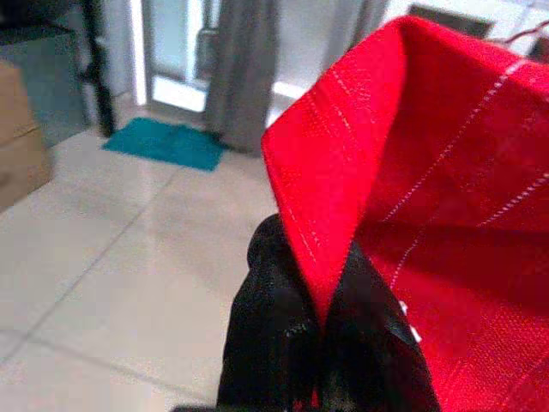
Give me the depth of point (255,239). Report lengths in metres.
0.076
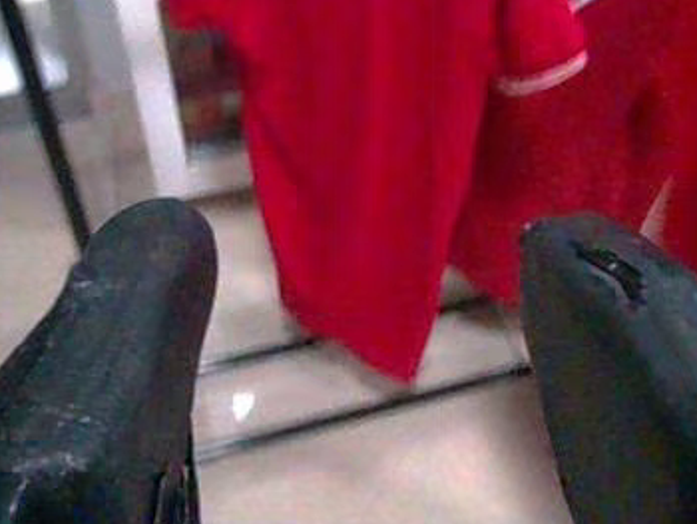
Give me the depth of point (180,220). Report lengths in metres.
0.089
